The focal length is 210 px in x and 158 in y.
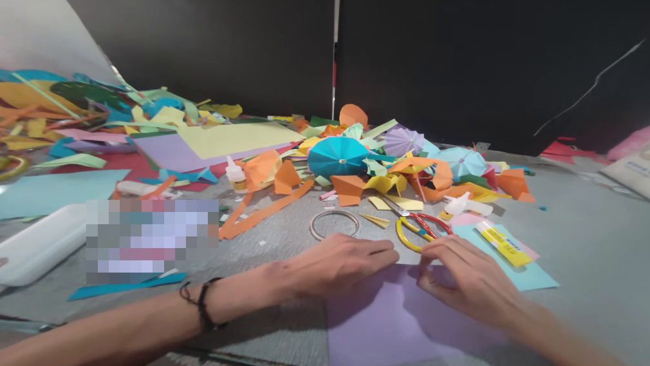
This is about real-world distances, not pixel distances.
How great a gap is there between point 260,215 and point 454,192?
1.368ft

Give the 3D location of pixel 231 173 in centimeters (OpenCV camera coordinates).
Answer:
(-16.7, -2.3, 42.0)

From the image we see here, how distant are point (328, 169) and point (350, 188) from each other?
0.074 metres

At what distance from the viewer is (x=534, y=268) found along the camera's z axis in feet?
0.927

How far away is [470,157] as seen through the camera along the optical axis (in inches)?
19.61

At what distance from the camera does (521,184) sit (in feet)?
1.504

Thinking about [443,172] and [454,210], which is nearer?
[454,210]

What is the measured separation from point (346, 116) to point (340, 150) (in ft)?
1.022

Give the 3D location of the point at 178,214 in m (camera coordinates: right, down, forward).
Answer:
(-0.225, 0.068, 0.370)

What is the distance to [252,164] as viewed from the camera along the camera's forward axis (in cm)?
42.0

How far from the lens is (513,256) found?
0.286 metres

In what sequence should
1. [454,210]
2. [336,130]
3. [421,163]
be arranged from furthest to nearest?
1. [336,130]
2. [421,163]
3. [454,210]

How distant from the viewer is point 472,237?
13.60 inches

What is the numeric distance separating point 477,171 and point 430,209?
22.1 centimetres

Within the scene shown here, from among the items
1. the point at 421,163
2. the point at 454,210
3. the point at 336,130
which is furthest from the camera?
the point at 336,130

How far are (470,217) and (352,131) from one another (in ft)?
1.244

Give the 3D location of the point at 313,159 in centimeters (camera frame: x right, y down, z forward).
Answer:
(-2.3, -6.4, 45.7)

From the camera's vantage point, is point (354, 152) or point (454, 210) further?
point (354, 152)

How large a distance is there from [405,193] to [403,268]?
240 millimetres

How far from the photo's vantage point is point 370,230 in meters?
0.361

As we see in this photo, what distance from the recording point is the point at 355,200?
1.409ft

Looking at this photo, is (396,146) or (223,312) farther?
(396,146)

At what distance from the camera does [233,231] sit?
0.366 m
